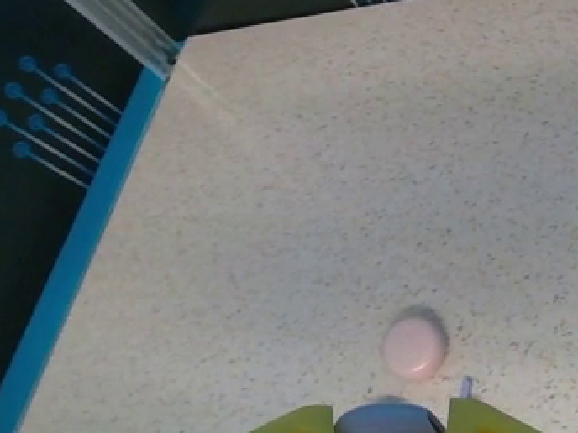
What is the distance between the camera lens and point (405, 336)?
0.49 m

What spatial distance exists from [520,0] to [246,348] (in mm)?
410

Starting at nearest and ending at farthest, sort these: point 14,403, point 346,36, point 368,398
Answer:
point 368,398
point 346,36
point 14,403

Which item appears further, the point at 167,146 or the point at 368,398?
the point at 167,146

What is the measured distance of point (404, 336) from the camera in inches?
19.28

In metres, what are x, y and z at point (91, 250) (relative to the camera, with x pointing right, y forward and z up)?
(-0.226, 0.803, -0.039)

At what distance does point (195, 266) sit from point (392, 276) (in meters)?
0.23

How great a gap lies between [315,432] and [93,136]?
84.0 centimetres

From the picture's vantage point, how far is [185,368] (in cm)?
62.8

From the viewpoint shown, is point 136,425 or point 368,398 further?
point 136,425

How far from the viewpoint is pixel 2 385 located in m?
0.79

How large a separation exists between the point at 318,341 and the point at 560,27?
34.8cm

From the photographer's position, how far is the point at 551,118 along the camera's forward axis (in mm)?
519

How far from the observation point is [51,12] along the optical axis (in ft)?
2.71

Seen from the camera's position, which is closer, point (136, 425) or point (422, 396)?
point (422, 396)

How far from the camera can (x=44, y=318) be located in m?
0.80

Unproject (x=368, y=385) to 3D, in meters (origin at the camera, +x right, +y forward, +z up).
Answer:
(0.063, 0.510, -0.131)

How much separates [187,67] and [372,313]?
458mm

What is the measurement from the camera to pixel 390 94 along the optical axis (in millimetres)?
634

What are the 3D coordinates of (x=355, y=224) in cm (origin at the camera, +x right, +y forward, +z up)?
(6.0, 58.8, -0.7)

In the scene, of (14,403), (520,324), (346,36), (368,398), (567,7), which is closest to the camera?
(520,324)

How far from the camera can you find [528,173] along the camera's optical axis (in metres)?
0.51

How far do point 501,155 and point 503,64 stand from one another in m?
0.10
